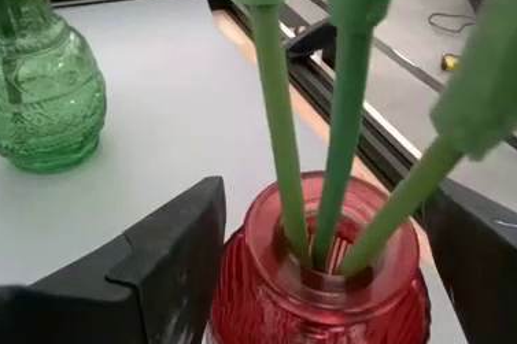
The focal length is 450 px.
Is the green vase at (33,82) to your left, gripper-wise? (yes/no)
yes

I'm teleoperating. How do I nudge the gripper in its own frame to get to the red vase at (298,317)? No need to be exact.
0.01 meters to the left, 0.01 meters down and 0.03 meters back

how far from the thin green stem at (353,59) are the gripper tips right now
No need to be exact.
0.06 meters

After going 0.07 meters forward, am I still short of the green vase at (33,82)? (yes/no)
yes

